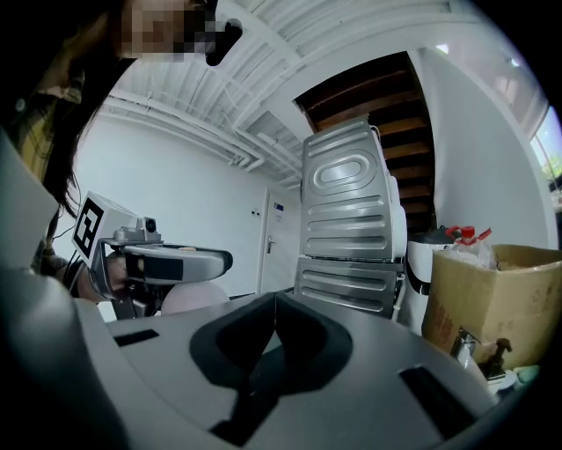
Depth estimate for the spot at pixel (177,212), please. 137.4 centimetres.
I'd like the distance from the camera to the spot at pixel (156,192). 118.7 centimetres.
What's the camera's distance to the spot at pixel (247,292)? 198.3 centimetres.
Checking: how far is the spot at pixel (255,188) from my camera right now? 225.8 centimetres.
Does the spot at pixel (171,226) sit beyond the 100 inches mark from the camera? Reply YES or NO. NO.
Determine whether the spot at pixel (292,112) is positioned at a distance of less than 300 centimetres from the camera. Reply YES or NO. YES.
